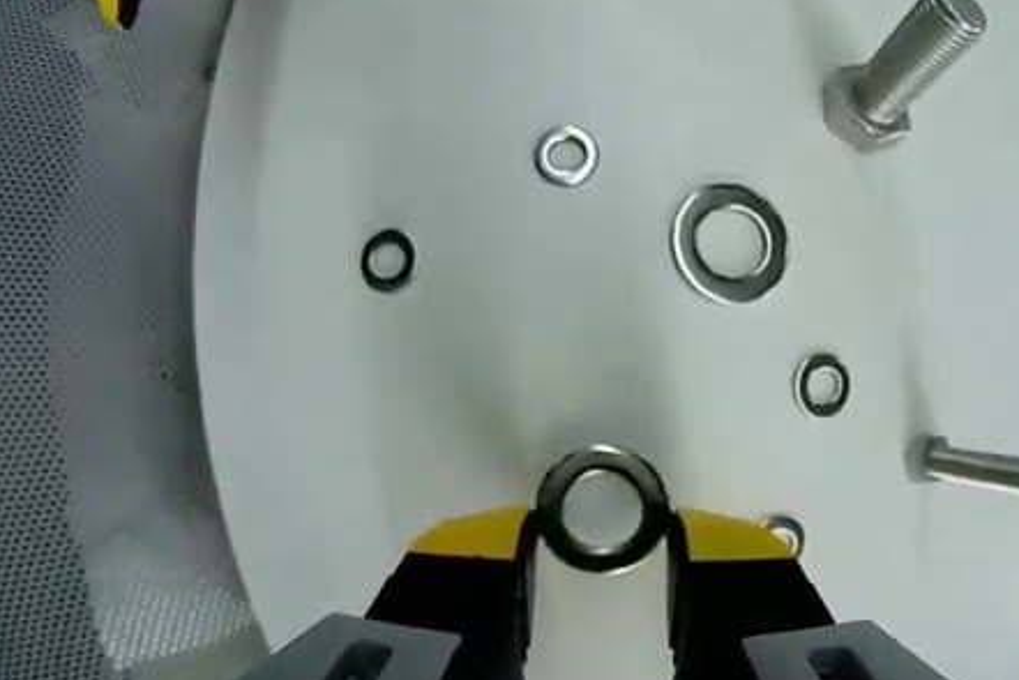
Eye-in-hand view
[request] Which would a vertical shutter slit moving right-to-left across the frame expose first, the large bolt near 870,97 or the bright small washer near 568,137?
[reply] the large bolt
[request] If the dark small washer near 388,236 and the large bolt near 870,97 are sorted by x with reverse=True, which ends up last, the large bolt near 870,97 or the dark small washer near 388,236?
[reply] the dark small washer
[request] If a scanner swept across the photo starting from its right edge, which would it reach first, the dark small washer near 388,236 or the bright small washer near 568,137?
[reply] the bright small washer
